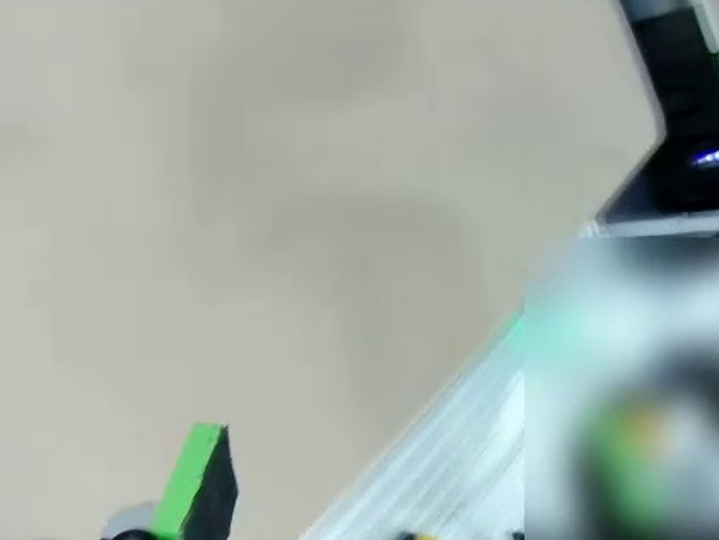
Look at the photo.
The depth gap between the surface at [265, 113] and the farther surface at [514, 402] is 40 cm.
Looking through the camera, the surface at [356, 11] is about 52 cm away.
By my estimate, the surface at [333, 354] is 50 cm from the camera.
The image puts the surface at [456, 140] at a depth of 60 cm.
